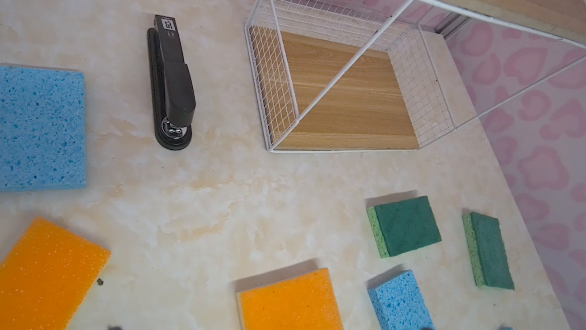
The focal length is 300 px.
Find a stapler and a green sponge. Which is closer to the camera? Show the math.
Stapler: at (174, 102), depth ≈ 30.0 cm
Green sponge: at (403, 224), depth ≈ 43.8 cm
Depths: 30.0 < 43.8
Closer: stapler
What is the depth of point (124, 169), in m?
0.32
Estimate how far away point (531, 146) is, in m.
0.64
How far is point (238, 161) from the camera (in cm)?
38.0
